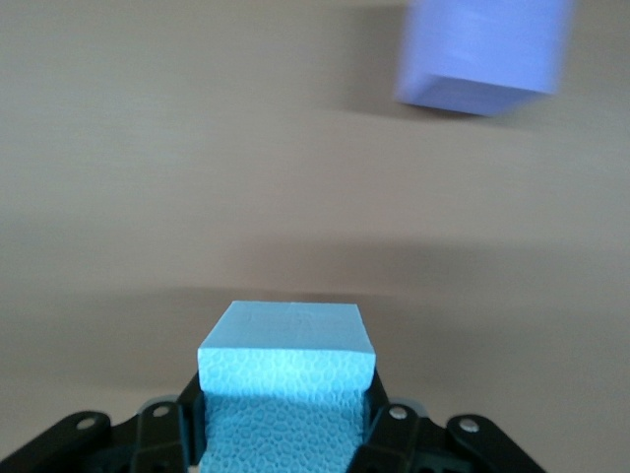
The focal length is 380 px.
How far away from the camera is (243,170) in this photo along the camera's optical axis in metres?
0.237

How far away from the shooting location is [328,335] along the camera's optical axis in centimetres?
14.9

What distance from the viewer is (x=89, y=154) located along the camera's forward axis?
231mm

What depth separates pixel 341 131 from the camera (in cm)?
23.7

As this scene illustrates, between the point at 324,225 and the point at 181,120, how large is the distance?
0.356 ft

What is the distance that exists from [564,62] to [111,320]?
33.4cm

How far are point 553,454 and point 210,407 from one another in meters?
0.270

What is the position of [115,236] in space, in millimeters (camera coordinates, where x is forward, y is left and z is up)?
(238, 127, 1)

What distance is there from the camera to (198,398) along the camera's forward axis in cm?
12.7

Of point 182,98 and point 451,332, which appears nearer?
point 182,98

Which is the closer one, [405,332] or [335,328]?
[335,328]

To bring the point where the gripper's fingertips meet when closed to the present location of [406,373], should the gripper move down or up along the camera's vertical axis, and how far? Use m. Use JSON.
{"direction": "down", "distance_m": 0.033}

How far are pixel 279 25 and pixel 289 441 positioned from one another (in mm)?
222

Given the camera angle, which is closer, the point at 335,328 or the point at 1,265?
the point at 335,328

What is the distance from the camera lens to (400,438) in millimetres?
102

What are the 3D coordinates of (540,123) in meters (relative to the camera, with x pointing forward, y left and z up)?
(0.244, -0.144, 0.074)

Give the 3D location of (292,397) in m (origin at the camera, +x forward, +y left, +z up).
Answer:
(0.136, 0.009, -0.057)

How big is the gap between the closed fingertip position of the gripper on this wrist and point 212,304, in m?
0.102

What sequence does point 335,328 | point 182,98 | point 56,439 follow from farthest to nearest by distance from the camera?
point 182,98 → point 335,328 → point 56,439

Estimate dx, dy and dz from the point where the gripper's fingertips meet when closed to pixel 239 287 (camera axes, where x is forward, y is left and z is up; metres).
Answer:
(0.083, 0.039, 0.028)

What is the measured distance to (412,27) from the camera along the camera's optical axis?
0.697 feet

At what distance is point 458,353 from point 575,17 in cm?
22.8

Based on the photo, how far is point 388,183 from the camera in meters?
0.243

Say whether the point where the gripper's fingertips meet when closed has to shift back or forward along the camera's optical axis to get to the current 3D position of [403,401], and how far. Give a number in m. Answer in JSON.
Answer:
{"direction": "back", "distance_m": 0.046}

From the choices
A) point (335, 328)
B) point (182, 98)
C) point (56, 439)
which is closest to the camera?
point (56, 439)

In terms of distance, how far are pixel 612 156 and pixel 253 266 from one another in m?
0.247

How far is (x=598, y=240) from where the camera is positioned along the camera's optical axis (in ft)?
0.840
